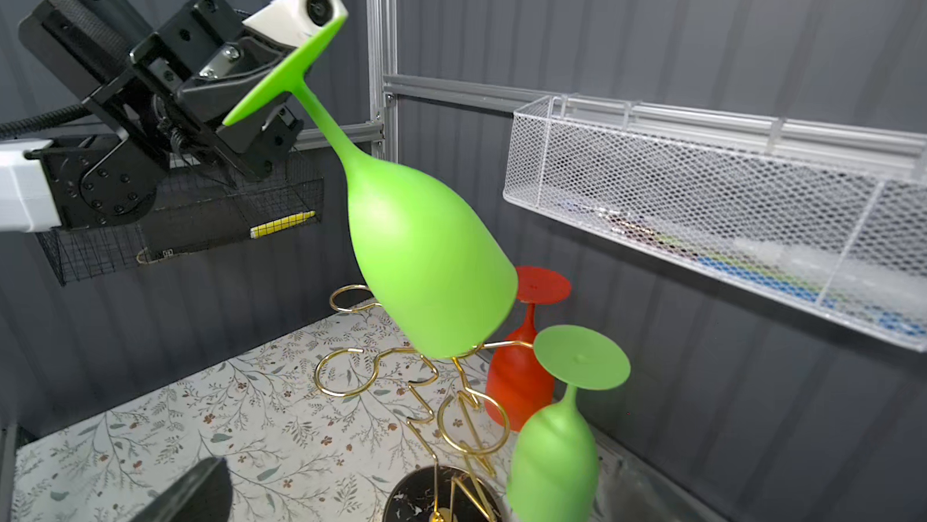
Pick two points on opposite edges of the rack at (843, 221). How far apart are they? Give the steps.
Real size ~ 16.8 cm
Opposite edges: (742, 288), (762, 117)
Apparent size = sqrt((762 - 742)**2 + (288 - 117)**2) = 172 px
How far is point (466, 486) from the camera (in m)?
0.531
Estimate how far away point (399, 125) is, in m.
0.872
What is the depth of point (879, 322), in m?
0.283
